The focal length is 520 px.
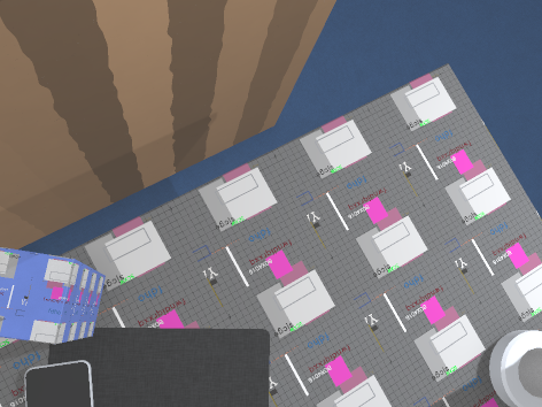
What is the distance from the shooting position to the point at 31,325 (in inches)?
17.58

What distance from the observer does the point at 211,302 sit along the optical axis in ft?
2.212

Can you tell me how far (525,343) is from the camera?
70.0 cm

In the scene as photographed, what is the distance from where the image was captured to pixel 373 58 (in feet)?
6.002

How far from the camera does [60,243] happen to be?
152.0cm

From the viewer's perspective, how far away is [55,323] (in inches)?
17.72

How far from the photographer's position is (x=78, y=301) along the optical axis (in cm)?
51.7

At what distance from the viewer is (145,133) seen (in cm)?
117.3
